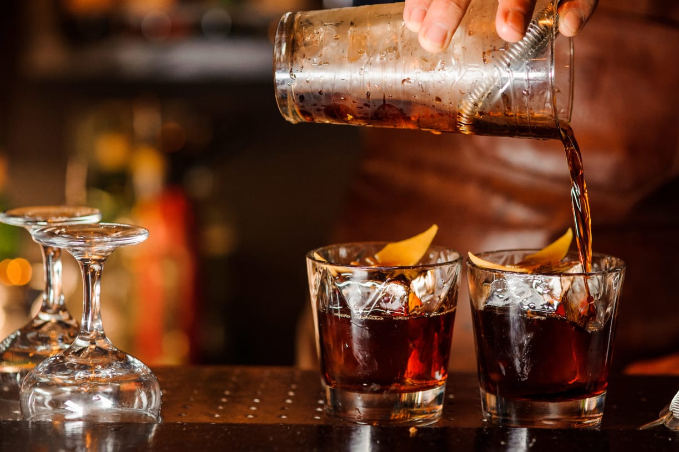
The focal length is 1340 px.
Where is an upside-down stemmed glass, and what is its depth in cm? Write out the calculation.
Position in the image: (91, 352)
Endpoints: (91, 224), (91, 420)
Size in pixels = 420 - 224 = 196 px
True size: about 10.6 cm
Depth = focal length * true size / size in pixels = 1340 * 10.6 / 196 = 72.5 cm
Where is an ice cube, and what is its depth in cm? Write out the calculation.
Position in the image: (375, 296)
Endpoints: (340, 291), (407, 298)
Size in pixels = sqrt((407 - 340)^2 + (298 - 291)^2) = 67 px
True size: about 3.7 cm
Depth = focal length * true size / size in pixels = 1340 * 3.7 / 67 = 74.0 cm
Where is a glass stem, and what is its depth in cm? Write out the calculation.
Position in the image: (91, 300)
Endpoints: (91, 255), (92, 344)
Size in pixels = sqrt((92 - 91)^2 + (344 - 255)^2) = 89 px
True size: about 4.9 cm
Depth = focal length * true size / size in pixels = 1340 * 4.9 / 89 = 73.8 cm
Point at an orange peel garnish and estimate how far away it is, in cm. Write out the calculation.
Position in the image: (532, 258)
Endpoints: (476, 265), (569, 247)
Size in pixels = sqrt((569 - 476)^2 + (265 - 247)^2) = 95 px
True size: about 5.6 cm
Depth = focal length * true size / size in pixels = 1340 * 5.6 / 95 = 79.0 cm
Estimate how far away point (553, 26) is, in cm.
77.8
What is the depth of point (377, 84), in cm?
78.6
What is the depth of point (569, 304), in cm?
73.3
